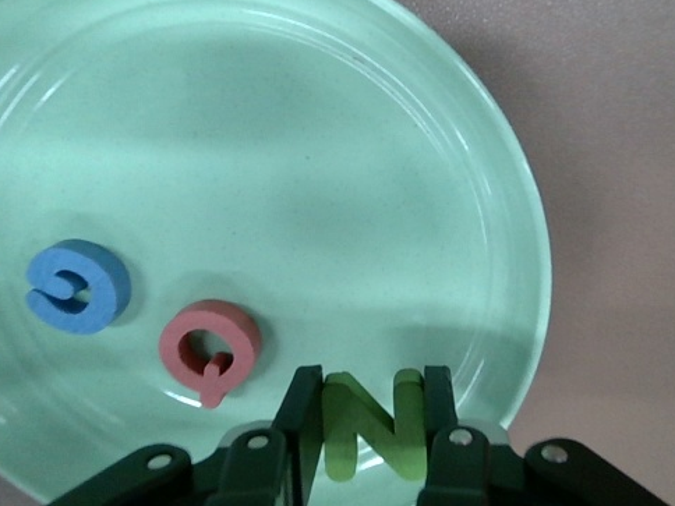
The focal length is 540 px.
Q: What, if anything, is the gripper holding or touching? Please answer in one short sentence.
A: The gripper is holding a green letter N between its jaws.
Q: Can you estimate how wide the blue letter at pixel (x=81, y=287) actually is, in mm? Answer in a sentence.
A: I'd estimate 31 mm.
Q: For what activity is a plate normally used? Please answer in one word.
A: Eating
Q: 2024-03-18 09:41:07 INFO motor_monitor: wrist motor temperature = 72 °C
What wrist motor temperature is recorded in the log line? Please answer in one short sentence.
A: The recorded wrist motor temperature is 72 °C.
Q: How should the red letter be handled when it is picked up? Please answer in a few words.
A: Grip its outer sides gently.
